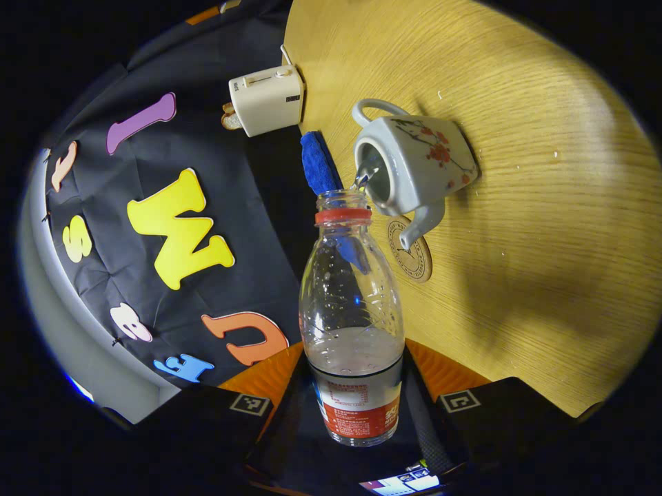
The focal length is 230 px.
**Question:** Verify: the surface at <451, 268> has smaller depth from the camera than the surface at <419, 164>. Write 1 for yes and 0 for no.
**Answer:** 0

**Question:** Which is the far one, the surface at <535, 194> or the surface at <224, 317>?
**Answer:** The surface at <224, 317>

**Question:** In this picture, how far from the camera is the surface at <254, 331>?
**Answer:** ~0.648m

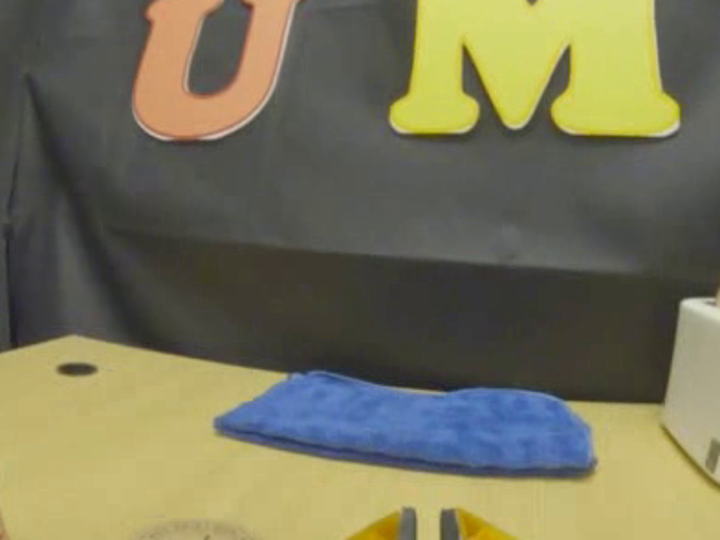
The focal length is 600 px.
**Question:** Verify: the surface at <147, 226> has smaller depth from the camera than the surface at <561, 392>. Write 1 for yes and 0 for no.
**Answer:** 0

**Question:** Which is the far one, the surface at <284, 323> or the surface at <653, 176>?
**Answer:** The surface at <284, 323>

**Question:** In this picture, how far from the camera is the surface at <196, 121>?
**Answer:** ~0.902m

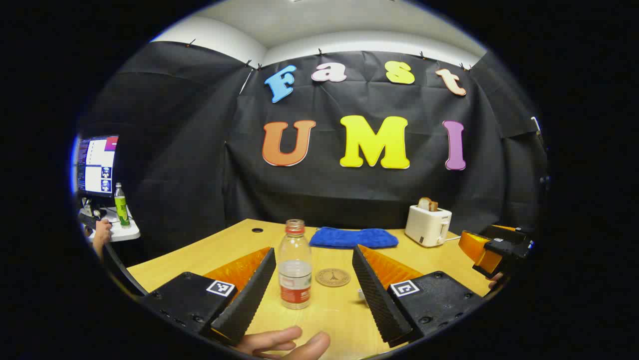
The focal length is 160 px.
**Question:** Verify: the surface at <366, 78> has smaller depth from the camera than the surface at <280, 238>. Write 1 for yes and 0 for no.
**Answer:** 0

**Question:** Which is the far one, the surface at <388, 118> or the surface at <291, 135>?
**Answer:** The surface at <291, 135>

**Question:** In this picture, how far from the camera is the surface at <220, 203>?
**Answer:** ~0.741m

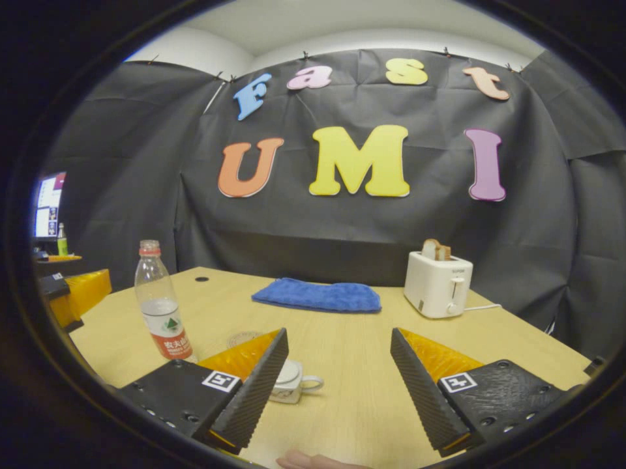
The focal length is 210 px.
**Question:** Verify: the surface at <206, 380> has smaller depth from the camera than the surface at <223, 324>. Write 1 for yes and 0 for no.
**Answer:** 1

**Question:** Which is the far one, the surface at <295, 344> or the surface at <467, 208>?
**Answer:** The surface at <467, 208>

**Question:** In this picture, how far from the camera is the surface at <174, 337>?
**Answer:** ~0.209m

